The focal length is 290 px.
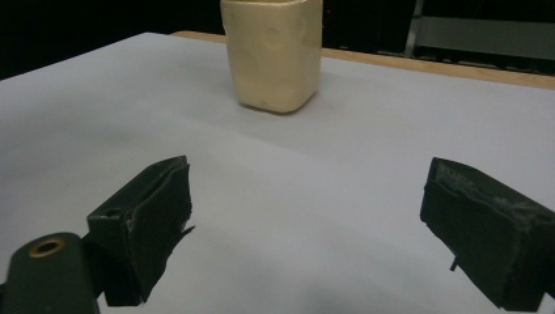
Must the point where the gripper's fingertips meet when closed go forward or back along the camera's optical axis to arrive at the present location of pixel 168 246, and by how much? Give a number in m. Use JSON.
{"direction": "back", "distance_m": 0.034}

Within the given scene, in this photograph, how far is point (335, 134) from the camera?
276mm

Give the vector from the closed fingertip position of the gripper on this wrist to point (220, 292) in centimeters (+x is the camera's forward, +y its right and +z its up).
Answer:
(4.9, -4.1, -7.1)

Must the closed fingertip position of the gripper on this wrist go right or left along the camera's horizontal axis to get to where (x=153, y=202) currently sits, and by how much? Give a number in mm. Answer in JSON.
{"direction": "left", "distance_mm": 39}

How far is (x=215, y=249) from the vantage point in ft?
0.602

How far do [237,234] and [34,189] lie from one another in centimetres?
18.8

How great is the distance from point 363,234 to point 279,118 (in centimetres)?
16.1

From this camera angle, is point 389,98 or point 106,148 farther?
point 389,98

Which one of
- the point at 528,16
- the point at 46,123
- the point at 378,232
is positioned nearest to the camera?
the point at 378,232

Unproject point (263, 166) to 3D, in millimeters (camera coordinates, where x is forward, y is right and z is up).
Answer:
(244, -11, -9)

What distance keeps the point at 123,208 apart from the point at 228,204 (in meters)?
0.152

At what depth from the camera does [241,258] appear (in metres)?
0.177

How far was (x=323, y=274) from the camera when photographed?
0.166 m

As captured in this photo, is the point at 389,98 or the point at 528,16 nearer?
the point at 389,98

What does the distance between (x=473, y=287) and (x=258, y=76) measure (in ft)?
0.776

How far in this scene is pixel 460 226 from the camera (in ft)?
0.251

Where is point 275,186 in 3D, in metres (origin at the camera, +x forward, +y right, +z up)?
(0.225, -0.001, -0.024)

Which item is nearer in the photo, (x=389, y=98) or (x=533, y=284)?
(x=533, y=284)

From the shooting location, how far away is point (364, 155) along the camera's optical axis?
248mm

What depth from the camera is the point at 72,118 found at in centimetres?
33.5

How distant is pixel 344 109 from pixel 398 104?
6.0 centimetres

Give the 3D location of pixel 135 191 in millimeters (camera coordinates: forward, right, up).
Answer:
(70, -35, -9)

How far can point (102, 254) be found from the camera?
63 millimetres

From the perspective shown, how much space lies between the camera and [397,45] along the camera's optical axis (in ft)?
5.087

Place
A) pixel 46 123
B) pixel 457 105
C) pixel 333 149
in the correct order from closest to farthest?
pixel 333 149, pixel 457 105, pixel 46 123

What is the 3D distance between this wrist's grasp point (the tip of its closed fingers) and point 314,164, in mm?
133

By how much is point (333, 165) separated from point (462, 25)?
1.566 metres
